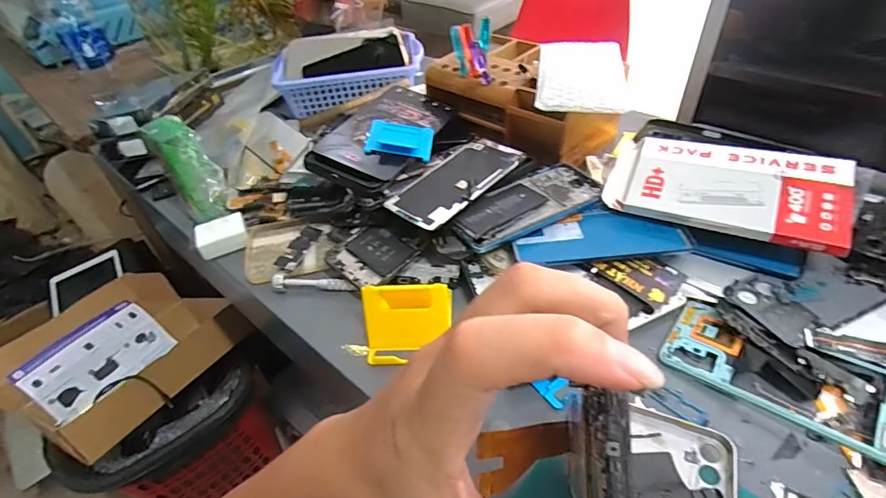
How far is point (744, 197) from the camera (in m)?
0.420
